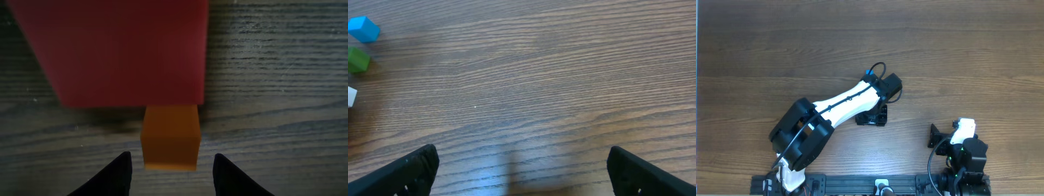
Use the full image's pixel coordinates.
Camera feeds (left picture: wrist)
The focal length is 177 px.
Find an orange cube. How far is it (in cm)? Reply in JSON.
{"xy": [169, 135], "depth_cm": 7.2}
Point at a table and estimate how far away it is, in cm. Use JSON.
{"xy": [271, 82], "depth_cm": 8.6}
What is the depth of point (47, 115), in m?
0.105
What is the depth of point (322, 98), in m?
0.091
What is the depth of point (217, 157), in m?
0.088
